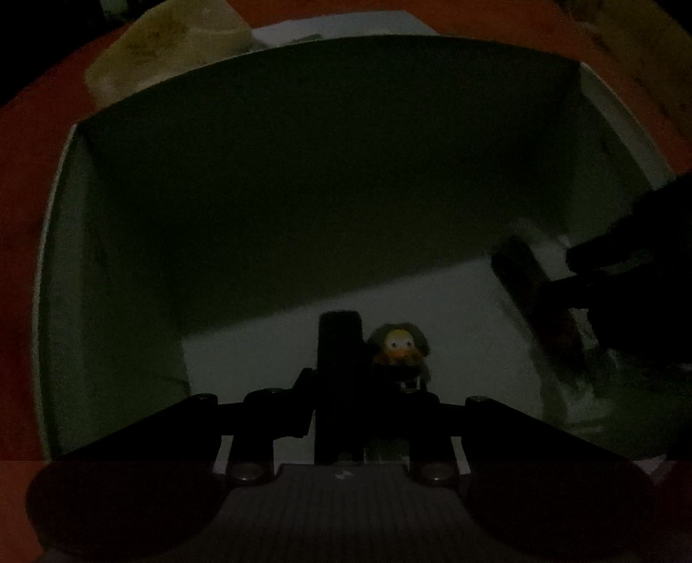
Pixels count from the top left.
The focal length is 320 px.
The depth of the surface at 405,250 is twenty-two centimetres.
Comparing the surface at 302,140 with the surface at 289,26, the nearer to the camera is the surface at 302,140.
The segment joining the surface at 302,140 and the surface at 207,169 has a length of six centimetres.
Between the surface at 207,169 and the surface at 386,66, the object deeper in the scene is the surface at 207,169.
